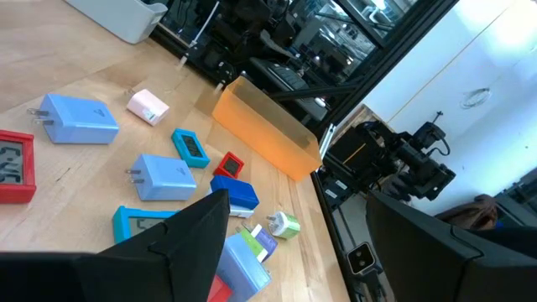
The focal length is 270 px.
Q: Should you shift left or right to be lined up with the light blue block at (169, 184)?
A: left
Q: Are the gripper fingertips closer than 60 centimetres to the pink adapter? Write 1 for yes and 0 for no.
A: 1
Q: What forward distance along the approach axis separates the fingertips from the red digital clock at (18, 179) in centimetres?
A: about 8.7 centimetres
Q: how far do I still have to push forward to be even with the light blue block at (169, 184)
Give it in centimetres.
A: about 16.0 centimetres
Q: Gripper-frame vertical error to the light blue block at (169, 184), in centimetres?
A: down: 7.3 centimetres
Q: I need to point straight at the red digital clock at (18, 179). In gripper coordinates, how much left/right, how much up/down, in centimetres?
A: left: 20.1 centimetres and down: 3.2 centimetres
